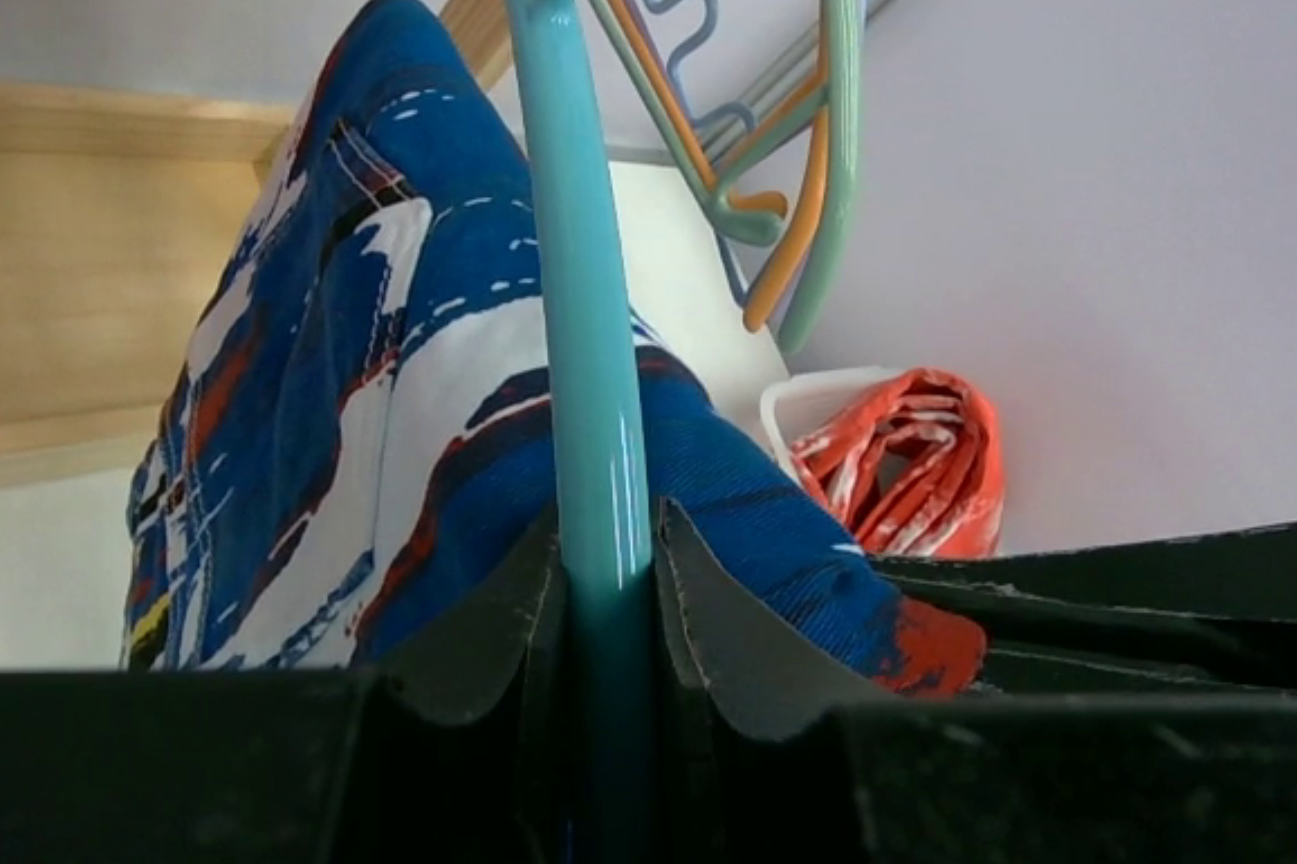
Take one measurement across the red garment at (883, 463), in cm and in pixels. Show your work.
Physical size ≈ 16.2 cm
Edge pixels: (795, 463), (1001, 463)
Apparent size = 1001 - 795 = 206 px
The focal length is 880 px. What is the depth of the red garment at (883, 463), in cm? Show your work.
Depth = focal length * physical size / apparent size = 880 * 16.2 / 206 = 69.2 cm
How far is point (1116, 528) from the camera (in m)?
0.775
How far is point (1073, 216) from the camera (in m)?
0.772
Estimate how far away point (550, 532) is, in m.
0.125
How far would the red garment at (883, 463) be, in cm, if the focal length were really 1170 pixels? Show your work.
Depth = focal length * physical size / apparent size = 1170 * 16.2 / 206 = 92.0 cm
